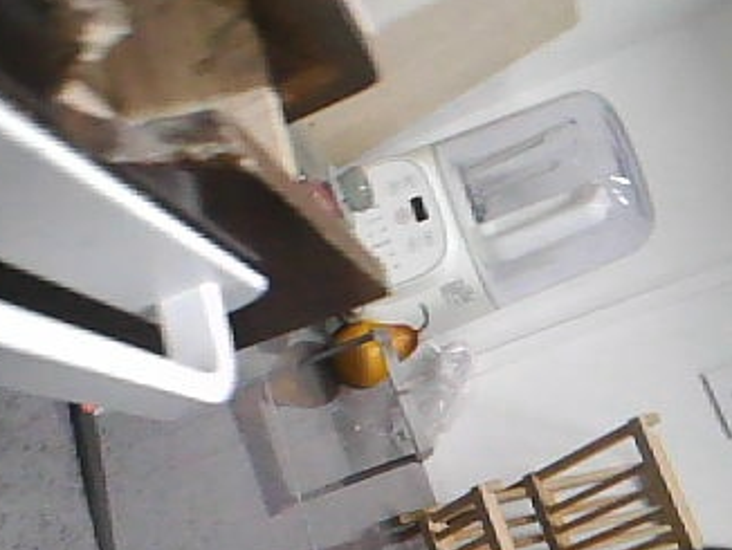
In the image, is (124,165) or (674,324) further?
(674,324)

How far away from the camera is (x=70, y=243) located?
206mm

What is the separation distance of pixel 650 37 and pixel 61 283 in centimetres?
131.8

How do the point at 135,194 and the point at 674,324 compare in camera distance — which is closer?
the point at 135,194

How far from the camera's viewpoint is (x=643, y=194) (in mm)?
1200

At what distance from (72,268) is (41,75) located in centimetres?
6.5

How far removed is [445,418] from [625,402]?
21.5cm

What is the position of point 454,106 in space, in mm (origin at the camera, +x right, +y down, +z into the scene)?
(107, -205, 1366)

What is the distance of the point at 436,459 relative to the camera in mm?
1367

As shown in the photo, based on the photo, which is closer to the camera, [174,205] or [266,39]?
[174,205]

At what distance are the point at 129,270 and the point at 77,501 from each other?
305 millimetres

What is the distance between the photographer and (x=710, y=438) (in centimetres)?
129.4

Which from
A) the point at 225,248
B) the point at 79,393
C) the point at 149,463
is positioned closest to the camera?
the point at 79,393

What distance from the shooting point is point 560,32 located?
1.324 m

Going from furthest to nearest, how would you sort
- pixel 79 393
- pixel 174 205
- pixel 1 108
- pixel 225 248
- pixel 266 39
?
1. pixel 266 39
2. pixel 225 248
3. pixel 174 205
4. pixel 79 393
5. pixel 1 108

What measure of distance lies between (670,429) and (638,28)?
0.497 meters

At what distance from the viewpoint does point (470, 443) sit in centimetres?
136.4

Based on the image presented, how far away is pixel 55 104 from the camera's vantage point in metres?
0.173

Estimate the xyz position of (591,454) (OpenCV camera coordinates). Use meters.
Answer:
(0.220, 0.176, 1.100)

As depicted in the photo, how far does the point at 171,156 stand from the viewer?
0.199m

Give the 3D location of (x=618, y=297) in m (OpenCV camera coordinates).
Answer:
(0.305, 0.028, 1.369)

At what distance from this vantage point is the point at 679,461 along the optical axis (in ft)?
4.255

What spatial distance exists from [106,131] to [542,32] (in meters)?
1.163
